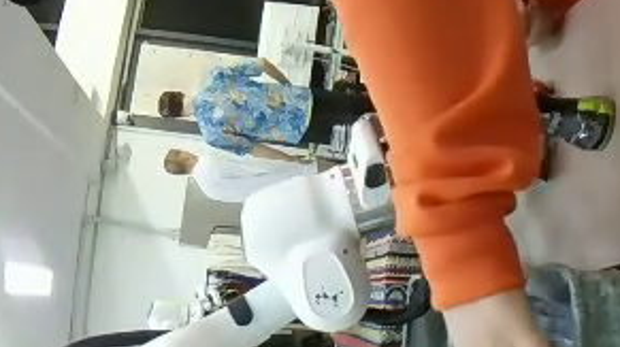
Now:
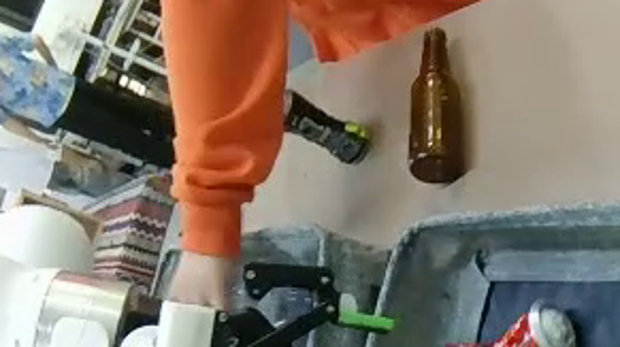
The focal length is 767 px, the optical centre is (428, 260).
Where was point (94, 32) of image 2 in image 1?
[320, 41]
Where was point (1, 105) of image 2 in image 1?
[243, 134]
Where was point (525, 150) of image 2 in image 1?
out of view
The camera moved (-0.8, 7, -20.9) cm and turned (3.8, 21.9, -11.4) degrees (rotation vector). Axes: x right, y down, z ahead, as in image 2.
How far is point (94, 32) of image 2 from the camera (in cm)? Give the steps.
In image 1: (320, 41)
Lens distortion: too large to triangulate
Depth by eye ≈ 481.7 cm
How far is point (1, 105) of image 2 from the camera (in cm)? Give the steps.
In image 1: (243, 134)
Lens distortion: too large to triangulate
Depth by eye ≈ 382.2 cm
